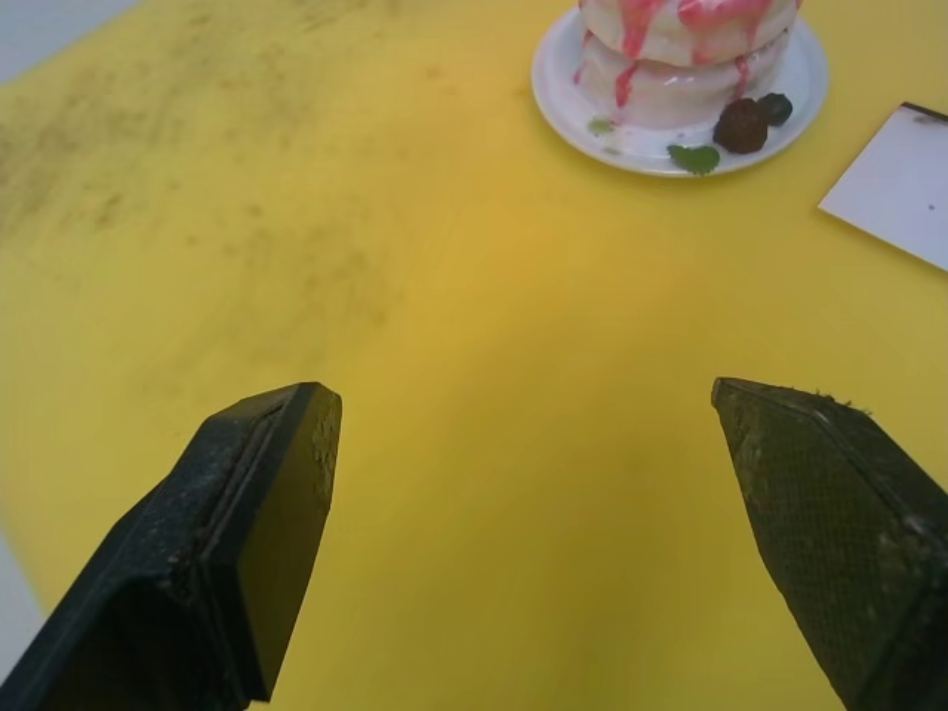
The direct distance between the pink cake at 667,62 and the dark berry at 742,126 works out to 4 centimetres.
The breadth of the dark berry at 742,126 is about 2 centimetres.
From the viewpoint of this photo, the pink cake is 20 centimetres away.
